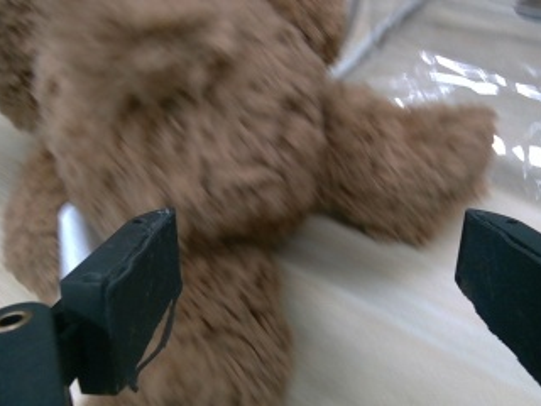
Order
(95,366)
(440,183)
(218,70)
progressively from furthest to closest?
(440,183)
(218,70)
(95,366)

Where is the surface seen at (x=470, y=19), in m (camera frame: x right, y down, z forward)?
(0.181, -0.166, 0.322)

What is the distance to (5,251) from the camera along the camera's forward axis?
0.202m

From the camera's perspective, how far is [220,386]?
0.154m

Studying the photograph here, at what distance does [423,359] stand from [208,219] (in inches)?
4.59

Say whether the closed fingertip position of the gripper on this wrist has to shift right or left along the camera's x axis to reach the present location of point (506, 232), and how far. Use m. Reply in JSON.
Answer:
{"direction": "right", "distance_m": 0.036}

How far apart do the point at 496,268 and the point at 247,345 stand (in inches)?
4.51

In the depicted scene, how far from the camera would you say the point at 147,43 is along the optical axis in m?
0.142

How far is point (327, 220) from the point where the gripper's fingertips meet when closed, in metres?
0.108

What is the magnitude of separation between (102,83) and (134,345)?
121 mm

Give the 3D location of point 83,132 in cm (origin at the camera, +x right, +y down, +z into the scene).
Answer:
(-8.2, -3.1, 16.4)

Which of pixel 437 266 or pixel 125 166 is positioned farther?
pixel 437 266

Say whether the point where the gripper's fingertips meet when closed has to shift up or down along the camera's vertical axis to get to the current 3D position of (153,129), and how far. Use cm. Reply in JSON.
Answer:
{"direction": "up", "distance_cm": 3.8}

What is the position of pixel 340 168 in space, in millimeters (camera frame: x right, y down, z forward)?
(38, -19, 196)

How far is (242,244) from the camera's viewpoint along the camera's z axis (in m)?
0.176

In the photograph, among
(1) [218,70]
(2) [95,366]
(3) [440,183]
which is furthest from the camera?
(3) [440,183]

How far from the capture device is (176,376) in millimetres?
152

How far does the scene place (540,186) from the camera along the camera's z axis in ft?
0.683

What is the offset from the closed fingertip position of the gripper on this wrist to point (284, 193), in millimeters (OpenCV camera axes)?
(-7, -11, 52)

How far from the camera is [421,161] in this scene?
18.2 centimetres

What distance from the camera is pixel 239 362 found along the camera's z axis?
15.9 centimetres

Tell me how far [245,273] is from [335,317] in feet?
0.169

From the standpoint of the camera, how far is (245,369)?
6.24 inches

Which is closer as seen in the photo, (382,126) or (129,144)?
(129,144)

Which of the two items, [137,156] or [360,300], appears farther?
[360,300]

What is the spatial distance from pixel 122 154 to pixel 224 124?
0.152 feet

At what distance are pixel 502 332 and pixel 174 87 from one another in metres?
0.139
